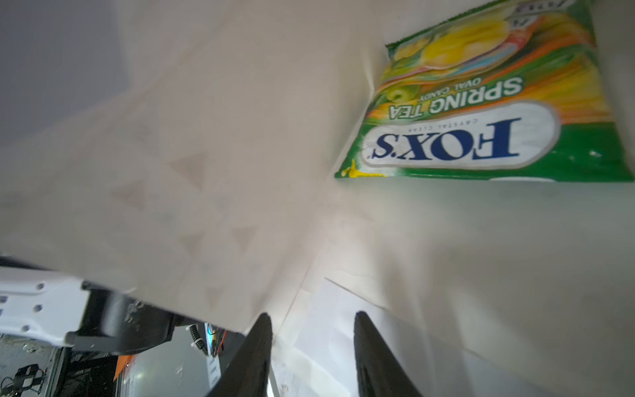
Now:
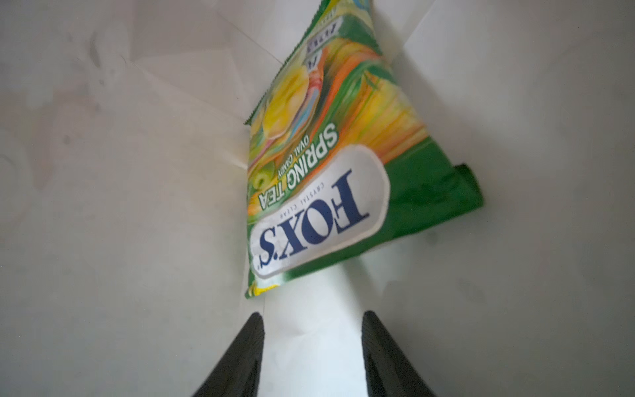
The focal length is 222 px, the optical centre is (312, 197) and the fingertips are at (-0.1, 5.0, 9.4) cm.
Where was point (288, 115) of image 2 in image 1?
[461, 55]
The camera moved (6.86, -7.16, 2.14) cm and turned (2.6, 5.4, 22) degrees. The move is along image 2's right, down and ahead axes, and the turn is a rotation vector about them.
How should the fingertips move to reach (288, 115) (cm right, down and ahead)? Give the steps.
Same point in image 1: (461, 55)
Lens distortion: small
With the camera's turn undone = (461, 55) rotated by (-2.6, -5.4, -22) degrees = (373, 36)
Disparity in x = 373 - 288 = 85 px
Pixels from centre = 373 - 312 = 61 px
Depth = (focal length × move right - pixels from centre × move ahead) / disparity = (222 × 6.86 - 61 × 2.14) / 85 = (1522.92 - 130.54) / 85 = 1392.38 / 85 = 16.4 cm
Right of the camera ≈ -1.8 cm
Down from the camera ≈ -5.7 cm
Offset = (right, down, depth) - fingertips = (-1.8, -5.7, 16.4) - (-0.1, 5.0, 9.4) = (-1.7, -10.7, 7.0) cm
Between the fingers? no
